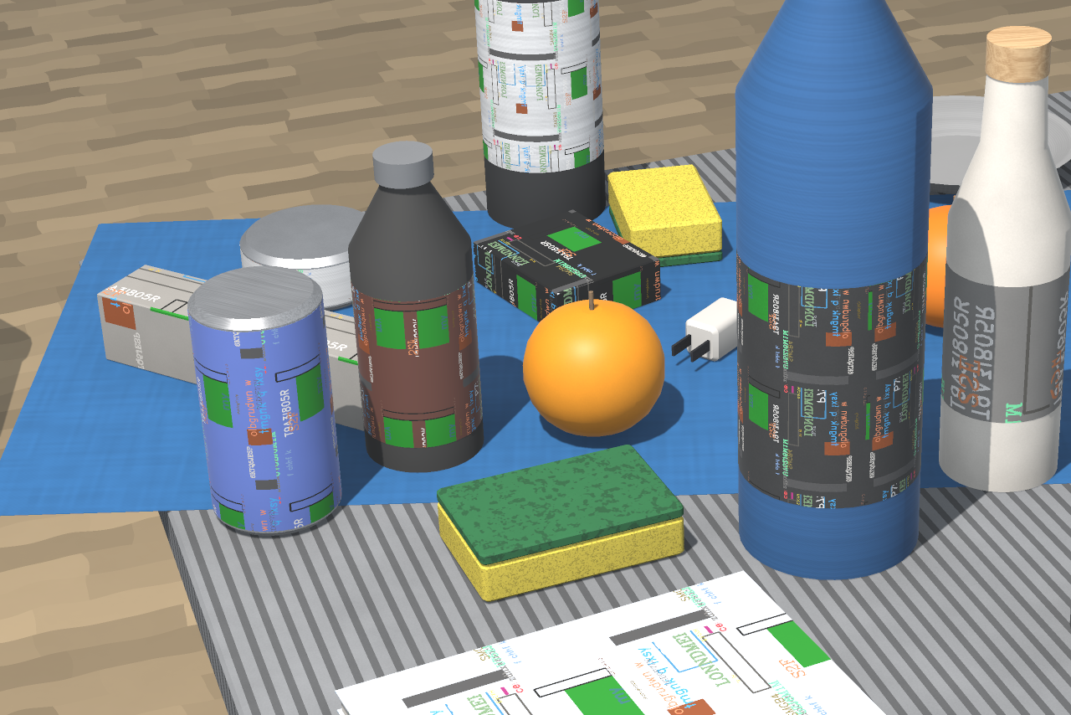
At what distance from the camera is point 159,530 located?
2.38 meters

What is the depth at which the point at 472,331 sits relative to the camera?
1.25 metres

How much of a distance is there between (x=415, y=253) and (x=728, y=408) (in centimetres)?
20.7

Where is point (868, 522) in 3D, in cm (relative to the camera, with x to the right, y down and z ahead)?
(15.7, 7.8, 114.7)

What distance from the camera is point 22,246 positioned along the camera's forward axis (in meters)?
2.98

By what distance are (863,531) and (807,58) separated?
9.24 inches

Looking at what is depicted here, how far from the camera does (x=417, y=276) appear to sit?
1212 mm

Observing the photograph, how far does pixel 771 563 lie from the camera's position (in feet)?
3.84

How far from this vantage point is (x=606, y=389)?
125.0cm

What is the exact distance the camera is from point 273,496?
1.20 metres

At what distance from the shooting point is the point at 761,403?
113.3 centimetres

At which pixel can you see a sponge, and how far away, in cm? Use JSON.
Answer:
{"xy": [560, 522], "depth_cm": 116.4}

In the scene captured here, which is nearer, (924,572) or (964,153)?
(924,572)

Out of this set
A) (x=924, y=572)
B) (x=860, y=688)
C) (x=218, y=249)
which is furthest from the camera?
(x=218, y=249)

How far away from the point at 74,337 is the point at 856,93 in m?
0.56

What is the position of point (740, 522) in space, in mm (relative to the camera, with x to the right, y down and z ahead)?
(100, 80, 1187)

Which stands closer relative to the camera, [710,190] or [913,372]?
[913,372]

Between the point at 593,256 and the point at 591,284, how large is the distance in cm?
3.3

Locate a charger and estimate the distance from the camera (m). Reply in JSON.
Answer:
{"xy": [710, 331], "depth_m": 1.347}
